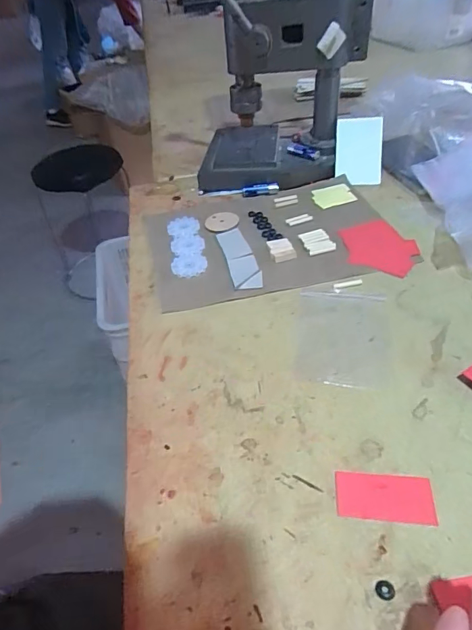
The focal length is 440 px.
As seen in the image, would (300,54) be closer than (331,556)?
No

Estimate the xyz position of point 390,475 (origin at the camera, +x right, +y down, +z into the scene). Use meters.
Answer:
(0.103, 0.108, 0.300)

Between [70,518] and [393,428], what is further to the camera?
[70,518]

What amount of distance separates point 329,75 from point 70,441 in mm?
1066

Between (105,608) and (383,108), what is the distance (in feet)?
2.466

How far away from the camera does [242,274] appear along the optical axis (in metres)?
0.470

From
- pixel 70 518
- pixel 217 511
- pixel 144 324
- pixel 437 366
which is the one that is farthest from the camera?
pixel 70 518

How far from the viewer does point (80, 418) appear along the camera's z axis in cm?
125.2

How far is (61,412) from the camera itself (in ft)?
4.223

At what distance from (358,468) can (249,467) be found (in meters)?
0.075

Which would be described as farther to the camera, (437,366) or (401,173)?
(401,173)

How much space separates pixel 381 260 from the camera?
18.62 inches

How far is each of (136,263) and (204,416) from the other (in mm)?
231

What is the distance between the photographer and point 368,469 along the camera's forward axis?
30.4 cm

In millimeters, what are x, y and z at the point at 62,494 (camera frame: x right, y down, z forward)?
(-442, 456, 1098)

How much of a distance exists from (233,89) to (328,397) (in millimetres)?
457

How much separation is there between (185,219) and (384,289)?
0.851ft

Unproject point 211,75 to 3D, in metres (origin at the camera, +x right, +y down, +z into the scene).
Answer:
(-0.064, -0.599, 1.111)

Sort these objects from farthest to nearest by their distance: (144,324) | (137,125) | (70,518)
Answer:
(137,125) > (70,518) > (144,324)

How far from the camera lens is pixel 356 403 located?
1.141ft

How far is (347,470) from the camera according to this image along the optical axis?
0.996ft

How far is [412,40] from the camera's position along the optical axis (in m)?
1.350

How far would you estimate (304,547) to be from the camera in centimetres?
26.8
